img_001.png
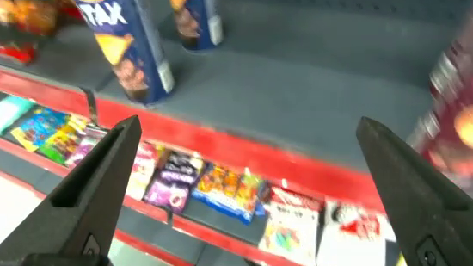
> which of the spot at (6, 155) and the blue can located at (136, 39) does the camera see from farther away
spot at (6, 155)
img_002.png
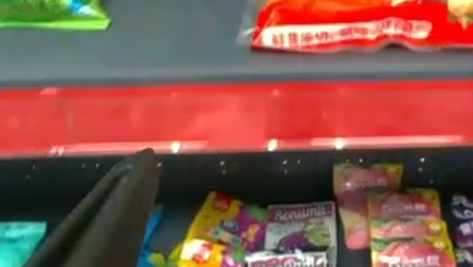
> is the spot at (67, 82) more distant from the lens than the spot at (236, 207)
No.
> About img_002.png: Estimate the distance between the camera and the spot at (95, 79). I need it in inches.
11.7
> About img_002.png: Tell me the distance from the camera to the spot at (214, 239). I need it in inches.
27.0
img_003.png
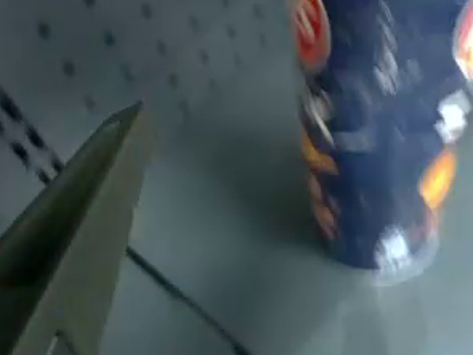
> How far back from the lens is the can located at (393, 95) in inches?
5.8
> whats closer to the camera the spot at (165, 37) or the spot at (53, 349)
spot at (53, 349)
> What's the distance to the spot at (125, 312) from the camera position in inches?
11.6
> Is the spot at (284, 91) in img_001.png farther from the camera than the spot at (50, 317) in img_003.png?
Yes.
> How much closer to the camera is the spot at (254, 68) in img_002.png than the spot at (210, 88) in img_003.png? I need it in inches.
2.9
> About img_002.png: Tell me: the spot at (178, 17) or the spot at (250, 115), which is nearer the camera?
spot at (250, 115)
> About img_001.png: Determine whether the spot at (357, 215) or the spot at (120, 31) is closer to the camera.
spot at (120, 31)
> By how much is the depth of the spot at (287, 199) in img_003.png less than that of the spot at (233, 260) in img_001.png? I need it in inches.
27.5
